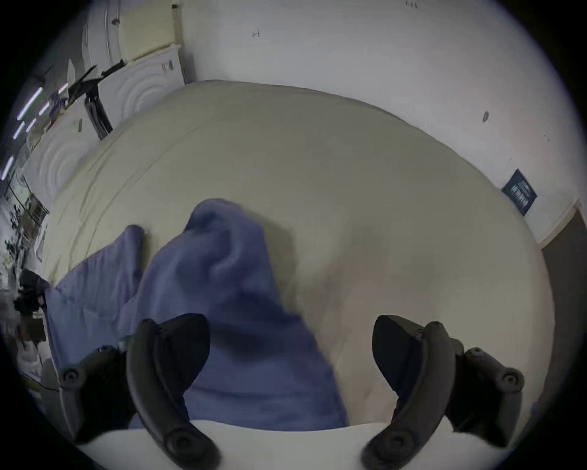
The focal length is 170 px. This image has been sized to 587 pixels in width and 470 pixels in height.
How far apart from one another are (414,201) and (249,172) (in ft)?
0.77

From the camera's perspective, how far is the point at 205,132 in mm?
286

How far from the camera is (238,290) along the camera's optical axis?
0.460 ft

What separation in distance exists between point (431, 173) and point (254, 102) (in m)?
0.47

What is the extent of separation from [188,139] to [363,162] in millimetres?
335

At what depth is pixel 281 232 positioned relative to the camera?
0.17 meters

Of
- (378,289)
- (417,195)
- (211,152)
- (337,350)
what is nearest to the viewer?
(337,350)

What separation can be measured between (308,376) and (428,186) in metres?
0.32

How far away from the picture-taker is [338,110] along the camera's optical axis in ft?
1.23

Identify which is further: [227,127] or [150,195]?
[227,127]

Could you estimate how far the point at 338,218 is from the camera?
18.5cm

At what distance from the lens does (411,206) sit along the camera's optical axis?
0.20 m

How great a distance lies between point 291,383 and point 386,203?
220mm

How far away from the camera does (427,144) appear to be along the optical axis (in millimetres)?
333

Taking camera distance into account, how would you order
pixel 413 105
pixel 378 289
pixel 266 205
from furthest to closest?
pixel 413 105
pixel 266 205
pixel 378 289

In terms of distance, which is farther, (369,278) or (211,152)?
(211,152)

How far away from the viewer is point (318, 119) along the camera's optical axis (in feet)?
1.07

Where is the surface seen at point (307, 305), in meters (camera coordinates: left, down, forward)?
(-0.012, 0.058, 0.138)

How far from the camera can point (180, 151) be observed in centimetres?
25.3

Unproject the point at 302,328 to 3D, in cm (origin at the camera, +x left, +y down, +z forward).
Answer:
(-0.7, 7.5, 12.7)

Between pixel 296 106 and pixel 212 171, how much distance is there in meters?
0.31

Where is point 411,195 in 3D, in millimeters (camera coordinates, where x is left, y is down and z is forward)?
(-174, -58, 214)
